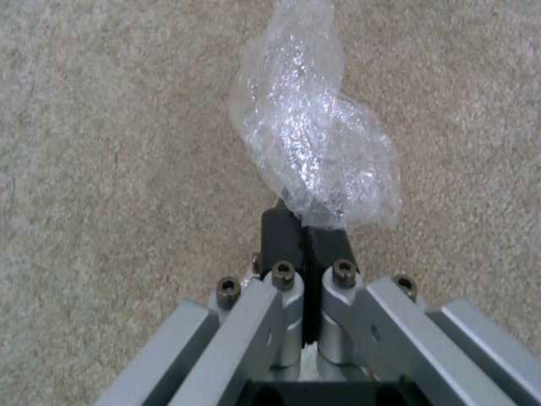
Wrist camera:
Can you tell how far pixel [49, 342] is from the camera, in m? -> 0.199
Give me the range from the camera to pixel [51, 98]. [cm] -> 23.4
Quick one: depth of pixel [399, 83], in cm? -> 21.0
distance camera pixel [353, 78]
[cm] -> 21.4
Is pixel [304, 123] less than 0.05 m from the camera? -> no
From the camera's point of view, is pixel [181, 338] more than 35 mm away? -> yes
